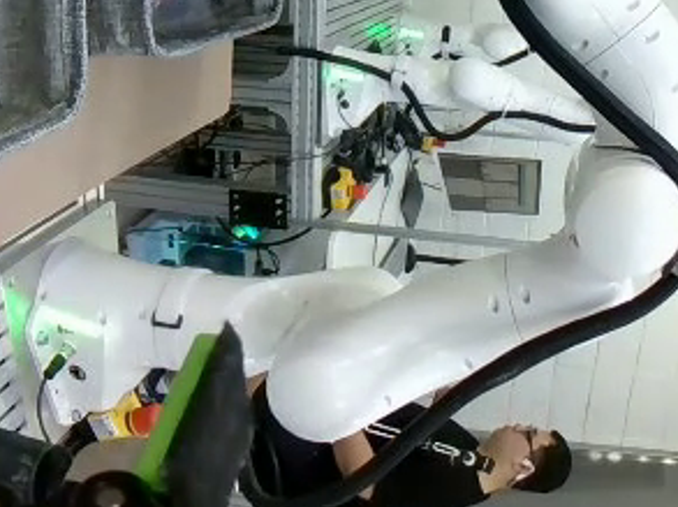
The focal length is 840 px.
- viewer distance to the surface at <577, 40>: 62.5 cm.
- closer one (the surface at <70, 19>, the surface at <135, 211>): The surface at <70, 19>.
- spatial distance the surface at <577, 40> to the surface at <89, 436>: 74.4 cm.
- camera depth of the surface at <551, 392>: 368.5 cm.
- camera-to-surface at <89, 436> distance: 100.9 cm.
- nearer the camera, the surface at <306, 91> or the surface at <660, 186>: The surface at <660, 186>.
